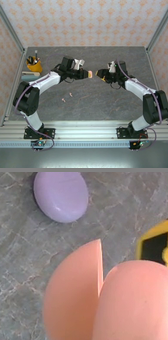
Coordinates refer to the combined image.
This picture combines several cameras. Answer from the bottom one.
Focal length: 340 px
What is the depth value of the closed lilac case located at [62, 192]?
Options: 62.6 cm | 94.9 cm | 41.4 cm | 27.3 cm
27.3 cm
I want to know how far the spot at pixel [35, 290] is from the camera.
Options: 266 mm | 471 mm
266 mm
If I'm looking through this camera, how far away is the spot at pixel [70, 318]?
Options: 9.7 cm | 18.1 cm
9.7 cm
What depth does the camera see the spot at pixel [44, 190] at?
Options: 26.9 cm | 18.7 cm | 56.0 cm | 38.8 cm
26.9 cm
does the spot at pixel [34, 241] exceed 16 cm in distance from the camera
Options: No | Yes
Yes
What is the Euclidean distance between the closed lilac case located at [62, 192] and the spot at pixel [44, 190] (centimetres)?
1.4 cm
